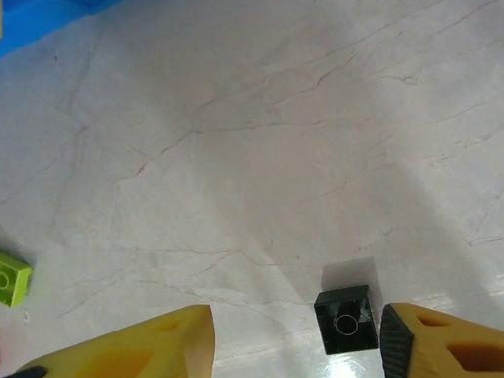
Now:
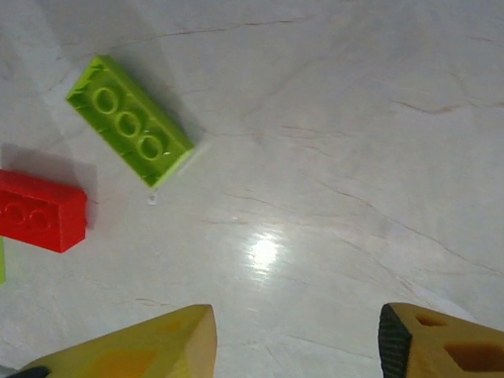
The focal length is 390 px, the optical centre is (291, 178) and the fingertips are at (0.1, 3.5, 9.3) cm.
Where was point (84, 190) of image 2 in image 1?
out of view
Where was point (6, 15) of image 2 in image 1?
out of view
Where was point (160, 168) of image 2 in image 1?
[14, 291]
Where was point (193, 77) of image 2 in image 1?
[16, 225]
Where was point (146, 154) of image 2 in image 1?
[1, 286]
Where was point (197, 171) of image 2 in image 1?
[41, 283]
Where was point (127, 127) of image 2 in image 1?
out of view
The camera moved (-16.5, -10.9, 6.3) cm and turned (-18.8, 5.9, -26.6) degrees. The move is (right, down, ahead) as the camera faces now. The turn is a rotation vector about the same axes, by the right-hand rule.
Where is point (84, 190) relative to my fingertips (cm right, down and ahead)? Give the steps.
Same point in image 1: out of view, so can't triangulate
Depth ≈ 22.7 cm
Right of the camera ≈ -12.2 cm
Down from the camera ≈ 0.7 cm
Offset = (right, down, depth) - fingertips = (-12.2, 0.7, 22.7) - (0.1, 3.5, 9.3) = (-12.3, -2.8, 13.4) cm
Between the fingers? no
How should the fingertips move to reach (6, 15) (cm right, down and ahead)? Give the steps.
Same point in image 1: out of view, so can't triangulate
Depth ≈ 20.4 cm
Right of the camera ≈ -15.1 cm
Down from the camera ≈ -8.6 cm
Offset = (right, down, depth) - fingertips = (-15.1, -8.6, 20.4) - (0.1, 3.5, 9.3) = (-15.2, -12.1, 11.1) cm
Between the fingers? no
